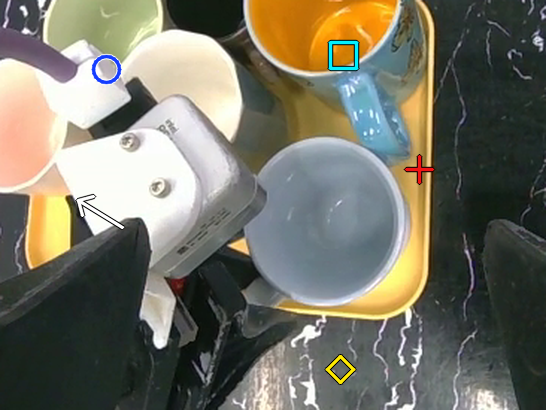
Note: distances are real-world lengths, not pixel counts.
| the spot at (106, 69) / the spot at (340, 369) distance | 11.1 inches. |
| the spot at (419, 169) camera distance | 14.8 inches. |
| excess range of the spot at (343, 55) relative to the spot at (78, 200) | 8.8 inches. |
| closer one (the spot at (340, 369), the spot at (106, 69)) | The spot at (106, 69). |
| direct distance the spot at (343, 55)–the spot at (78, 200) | 10.5 inches. |
